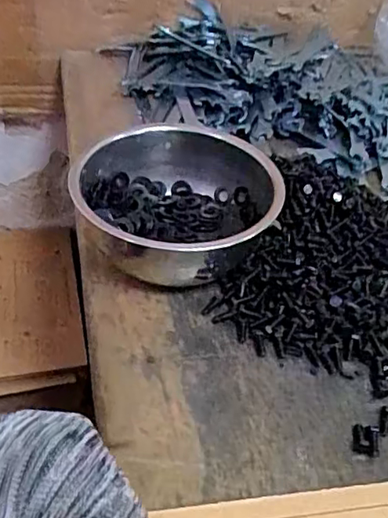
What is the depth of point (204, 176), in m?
0.45
